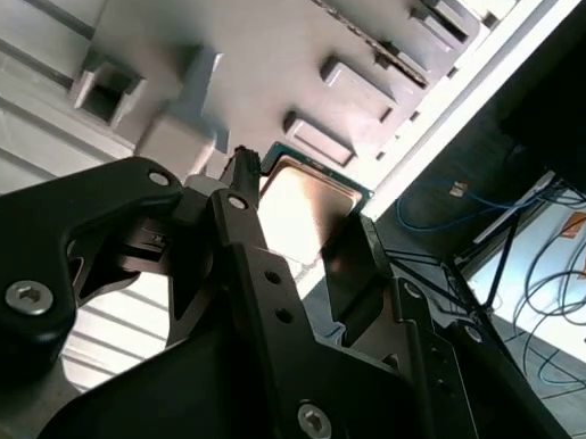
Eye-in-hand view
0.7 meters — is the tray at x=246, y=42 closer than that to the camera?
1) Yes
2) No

1) Yes

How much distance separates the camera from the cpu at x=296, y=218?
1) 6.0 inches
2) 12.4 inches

1) 6.0 inches

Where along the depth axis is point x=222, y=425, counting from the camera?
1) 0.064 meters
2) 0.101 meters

1) 0.064 meters

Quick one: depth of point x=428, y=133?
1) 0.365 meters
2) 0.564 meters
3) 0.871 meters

1) 0.365 meters

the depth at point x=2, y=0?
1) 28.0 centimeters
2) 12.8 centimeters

1) 28.0 centimeters

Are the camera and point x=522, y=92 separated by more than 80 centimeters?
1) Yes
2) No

1) Yes

